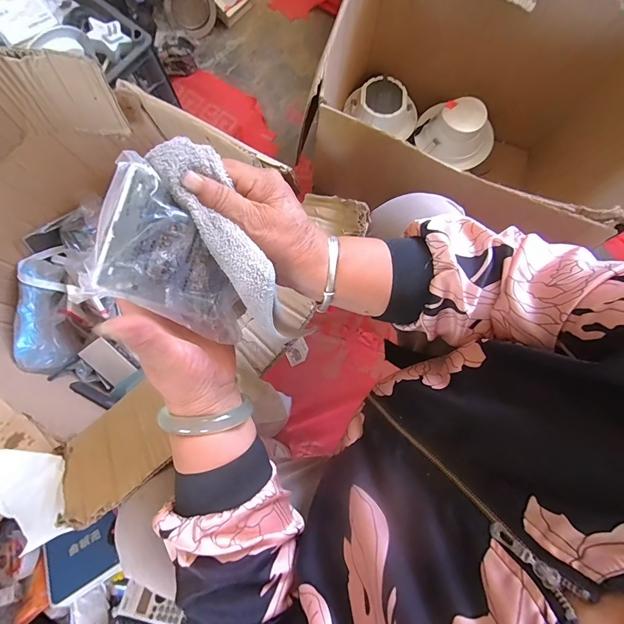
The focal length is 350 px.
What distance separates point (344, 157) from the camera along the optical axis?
0.56m

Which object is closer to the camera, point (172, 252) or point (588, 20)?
point (172, 252)

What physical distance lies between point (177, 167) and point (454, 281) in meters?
0.21

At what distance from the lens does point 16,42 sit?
0.55m

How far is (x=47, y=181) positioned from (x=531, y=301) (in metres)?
0.74

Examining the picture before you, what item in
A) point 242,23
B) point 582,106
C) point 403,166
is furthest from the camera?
point 242,23

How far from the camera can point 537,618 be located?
14.8 cm

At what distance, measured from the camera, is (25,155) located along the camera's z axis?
1.791 ft

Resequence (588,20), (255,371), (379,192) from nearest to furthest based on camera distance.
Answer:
(255,371) < (379,192) < (588,20)

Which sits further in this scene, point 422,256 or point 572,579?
point 422,256

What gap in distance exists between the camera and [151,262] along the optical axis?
0.729 feet

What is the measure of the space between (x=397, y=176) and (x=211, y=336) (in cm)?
42.7

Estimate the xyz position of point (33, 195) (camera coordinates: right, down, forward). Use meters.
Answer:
(-0.474, -0.199, 0.592)

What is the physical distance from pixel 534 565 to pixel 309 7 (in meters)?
1.33

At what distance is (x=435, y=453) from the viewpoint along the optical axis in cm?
25.6

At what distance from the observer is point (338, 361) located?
81.5 cm

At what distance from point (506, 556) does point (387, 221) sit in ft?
1.00

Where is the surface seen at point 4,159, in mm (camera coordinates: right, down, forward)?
(-462, -229, 522)

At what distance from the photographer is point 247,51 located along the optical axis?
1.00 meters

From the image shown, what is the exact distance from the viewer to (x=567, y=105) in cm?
81.6

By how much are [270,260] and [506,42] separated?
2.963ft

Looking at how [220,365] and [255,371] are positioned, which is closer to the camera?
[220,365]

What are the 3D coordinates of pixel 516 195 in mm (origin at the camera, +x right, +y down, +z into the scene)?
(289, -165, 491)
